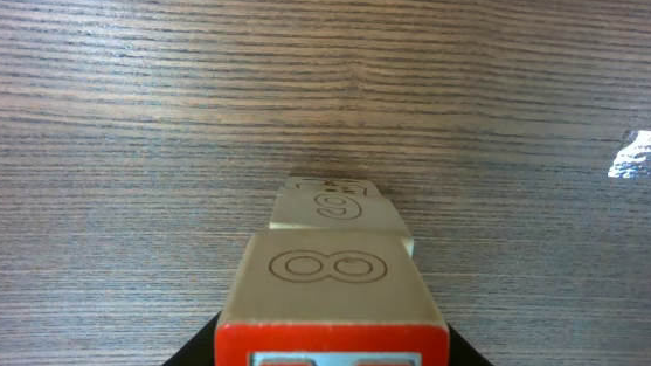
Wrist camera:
The narrow pale wooden-cube tower located at (331, 322): nearer than 0.92 in to the end effector's fingertips? Reply YES or NO.
NO.
